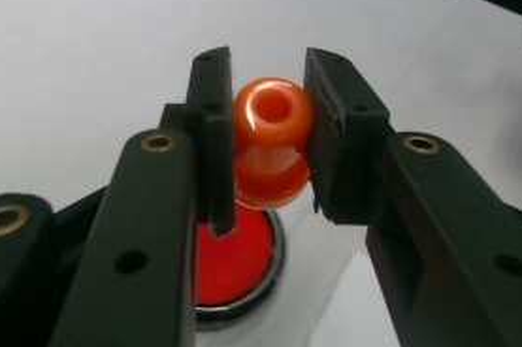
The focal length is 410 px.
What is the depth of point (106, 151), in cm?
20.8
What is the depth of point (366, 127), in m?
0.079
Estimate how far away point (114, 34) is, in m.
0.274
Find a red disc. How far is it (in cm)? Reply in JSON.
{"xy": [234, 257], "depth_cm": 16.9}
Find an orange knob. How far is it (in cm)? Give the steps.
Pixel: (274, 114)
Edges: (273, 78), (273, 206)
Size in the image = 206 − 78 = 128 px
True size ≈ 3.2 cm
Distance from the camera = focal length × true size / size in the image = 410 × 3.2 / 128 = 10.2 cm
